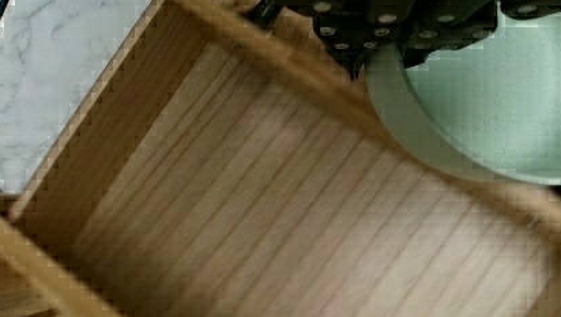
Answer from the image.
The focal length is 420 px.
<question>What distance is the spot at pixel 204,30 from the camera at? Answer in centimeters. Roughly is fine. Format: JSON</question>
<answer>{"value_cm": 35}</answer>
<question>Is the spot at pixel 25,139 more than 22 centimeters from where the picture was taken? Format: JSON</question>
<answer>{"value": true}</answer>
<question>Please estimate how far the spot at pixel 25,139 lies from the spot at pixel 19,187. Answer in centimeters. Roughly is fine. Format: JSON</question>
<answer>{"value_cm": 5}</answer>
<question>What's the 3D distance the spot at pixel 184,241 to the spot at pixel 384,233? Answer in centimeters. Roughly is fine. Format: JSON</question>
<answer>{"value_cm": 17}</answer>
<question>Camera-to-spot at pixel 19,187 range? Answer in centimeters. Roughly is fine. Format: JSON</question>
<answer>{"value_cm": 43}</answer>
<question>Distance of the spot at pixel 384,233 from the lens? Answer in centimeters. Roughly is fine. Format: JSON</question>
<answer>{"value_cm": 34}</answer>
